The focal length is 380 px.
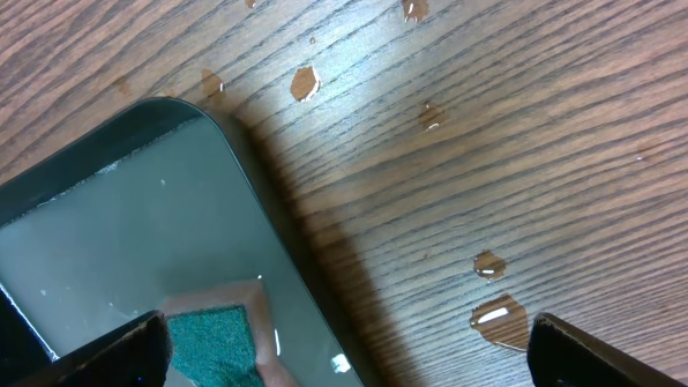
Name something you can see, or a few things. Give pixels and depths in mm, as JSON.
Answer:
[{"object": "black tray", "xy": [119, 220], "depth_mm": 194}, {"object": "sponge", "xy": [212, 347], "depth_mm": 186}]

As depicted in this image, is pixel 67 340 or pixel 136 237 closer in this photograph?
pixel 136 237

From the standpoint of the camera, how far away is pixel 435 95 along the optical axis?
16.5 centimetres

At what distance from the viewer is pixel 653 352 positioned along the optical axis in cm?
18.7

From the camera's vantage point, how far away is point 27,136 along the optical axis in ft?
0.622

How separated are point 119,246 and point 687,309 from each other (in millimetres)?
288

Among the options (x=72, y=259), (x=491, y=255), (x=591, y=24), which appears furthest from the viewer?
(x=72, y=259)

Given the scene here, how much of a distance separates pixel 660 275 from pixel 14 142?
0.327 m

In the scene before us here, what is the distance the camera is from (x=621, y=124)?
0.525ft

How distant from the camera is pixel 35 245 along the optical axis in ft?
0.664

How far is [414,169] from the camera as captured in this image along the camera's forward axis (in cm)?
17.5

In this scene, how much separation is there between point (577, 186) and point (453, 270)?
69mm

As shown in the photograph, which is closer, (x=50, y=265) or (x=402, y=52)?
(x=402, y=52)

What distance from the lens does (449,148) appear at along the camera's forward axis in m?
0.171

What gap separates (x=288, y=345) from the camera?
20.4 centimetres

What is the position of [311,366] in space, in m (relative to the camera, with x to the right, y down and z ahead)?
(-0.018, 0.096, 0.206)

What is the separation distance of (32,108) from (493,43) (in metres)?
0.220

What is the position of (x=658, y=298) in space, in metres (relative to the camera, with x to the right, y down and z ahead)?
(0.153, 0.051, 0.179)
